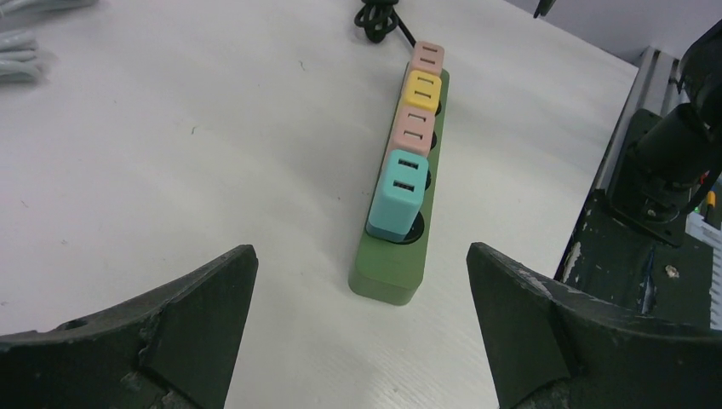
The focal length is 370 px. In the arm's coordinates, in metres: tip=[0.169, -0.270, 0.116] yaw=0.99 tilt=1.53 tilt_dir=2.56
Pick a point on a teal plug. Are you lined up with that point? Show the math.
Teal plug: at (398, 193)
Going straight down, the gripper lands at: (337, 336)
Offset right in the image ≈ 0.026 m
Offset up in the image ≈ 0.057 m
Image right, in the arm's axes = (cos(yaw), sin(yaw)) = (cos(0.99), sin(0.99)) = (0.549, 0.836)
Image up, in the arm's axes = (-sin(yaw), cos(yaw)) = (-0.836, 0.549)
Move = offset right × image right + offset up × image up = 0.026 × (0.549, 0.836) + 0.057 × (-0.836, 0.549) = (-0.033, 0.053) m
New position = tip + move = (0.169, -0.270) + (-0.033, 0.053) = (0.136, -0.217) m
Length of the move = √((-0.033)² + 0.053²) = 0.062 m
Lined up (within 0.02 m)? 0.062 ≥ 0.02, so no
